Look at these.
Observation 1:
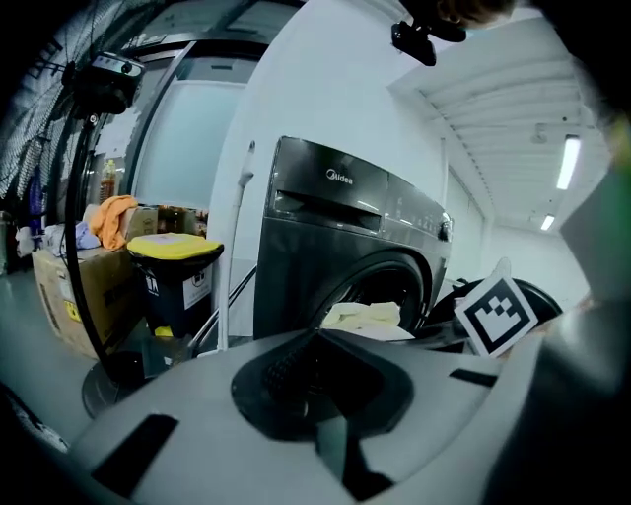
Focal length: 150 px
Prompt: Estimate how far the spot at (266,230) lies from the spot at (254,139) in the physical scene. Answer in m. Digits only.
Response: 0.924

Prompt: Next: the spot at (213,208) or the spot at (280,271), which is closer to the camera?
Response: spot at (280,271)

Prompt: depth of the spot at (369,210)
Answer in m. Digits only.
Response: 0.246

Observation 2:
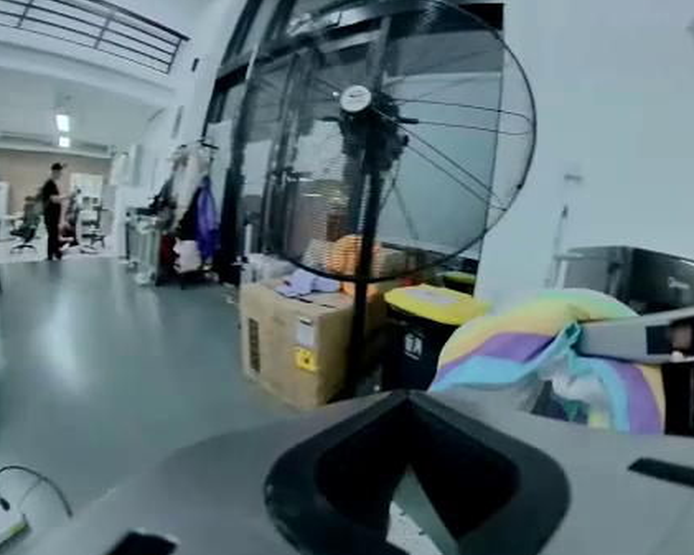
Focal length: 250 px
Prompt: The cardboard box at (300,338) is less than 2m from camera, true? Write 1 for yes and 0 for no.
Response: 1

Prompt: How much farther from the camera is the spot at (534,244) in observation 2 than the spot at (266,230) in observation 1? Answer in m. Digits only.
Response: 0.691

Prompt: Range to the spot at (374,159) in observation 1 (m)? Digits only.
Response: 1.054

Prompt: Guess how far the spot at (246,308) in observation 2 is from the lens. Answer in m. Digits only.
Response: 1.119

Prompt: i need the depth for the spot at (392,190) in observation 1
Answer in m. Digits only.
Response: 0.255

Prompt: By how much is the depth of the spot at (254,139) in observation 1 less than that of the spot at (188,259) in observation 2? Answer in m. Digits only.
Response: 1.688

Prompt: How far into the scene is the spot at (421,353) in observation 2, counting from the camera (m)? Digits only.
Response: 0.943

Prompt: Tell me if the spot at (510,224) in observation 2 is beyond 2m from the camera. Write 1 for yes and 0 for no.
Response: 0

